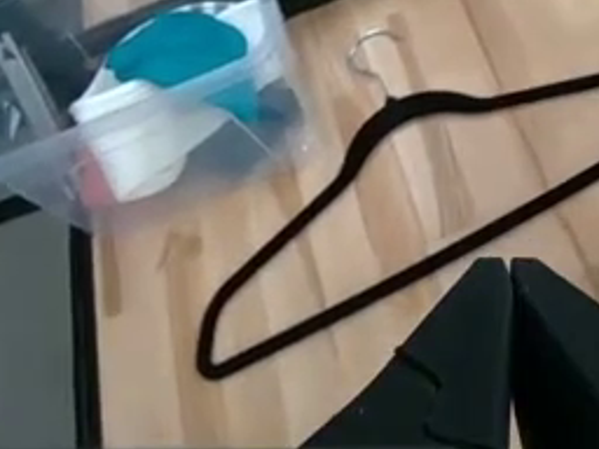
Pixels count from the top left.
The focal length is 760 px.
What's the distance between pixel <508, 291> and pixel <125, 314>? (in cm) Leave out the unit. 58.2
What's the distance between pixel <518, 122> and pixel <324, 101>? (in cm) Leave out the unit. 17.6
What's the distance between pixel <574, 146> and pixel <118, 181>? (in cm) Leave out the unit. 34.3
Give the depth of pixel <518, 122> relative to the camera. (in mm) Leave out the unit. 585
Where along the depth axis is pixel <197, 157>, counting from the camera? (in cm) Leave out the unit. 60.5
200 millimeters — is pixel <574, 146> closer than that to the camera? No
